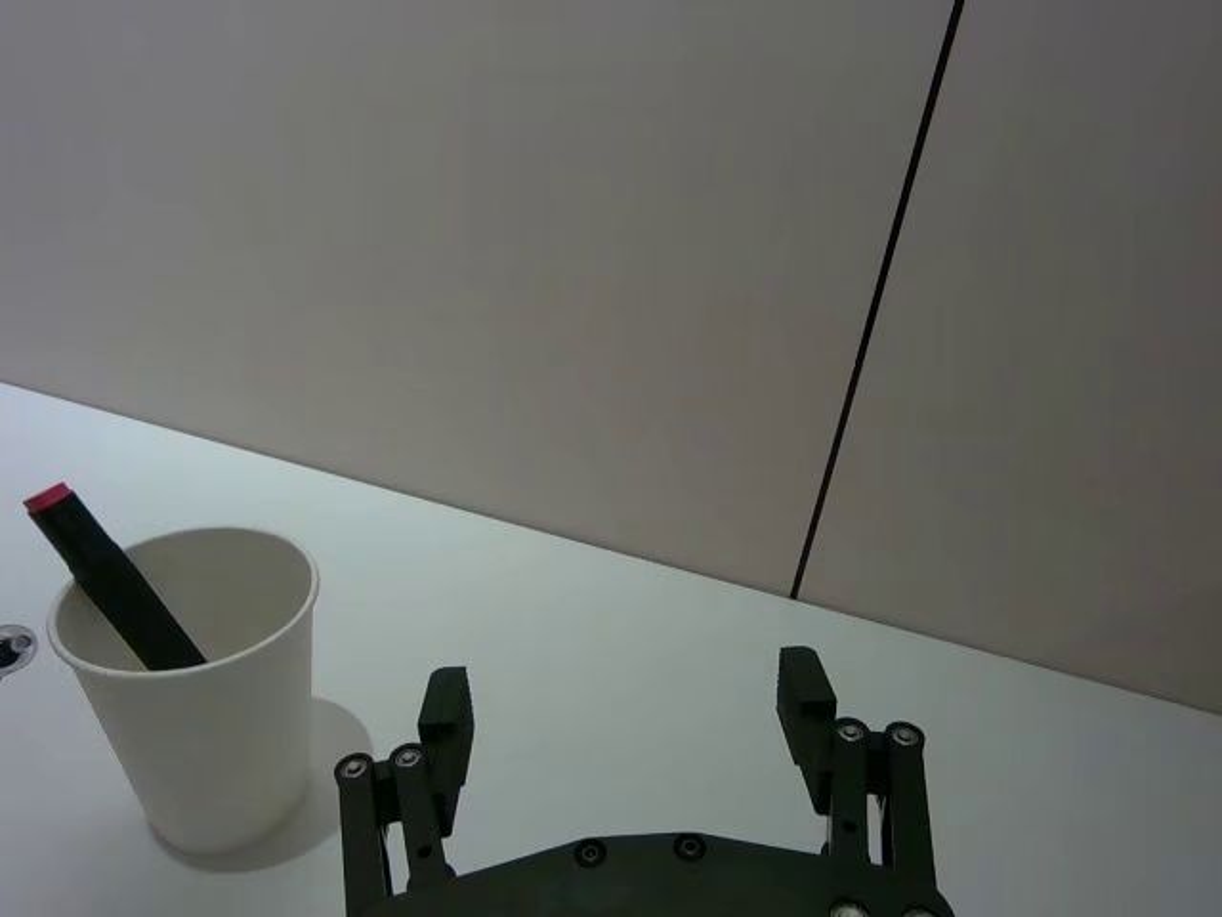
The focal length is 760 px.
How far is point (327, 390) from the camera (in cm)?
54.2
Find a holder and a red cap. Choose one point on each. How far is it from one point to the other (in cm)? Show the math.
Holder: pixel (189, 711), depth: about 25.4 cm
Red cap: pixel (50, 497), depth: about 26.6 cm
Offset across the image: about 9.2 cm
Depth offset = 26.6 - 25.4 = 1.2 cm
Distance = sqrt(offset across the image^2 + depth offset^2) = sqrt(9.2^2 + 1.2^2) = 9.3 cm
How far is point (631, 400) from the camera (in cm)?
47.1
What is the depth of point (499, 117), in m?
0.42
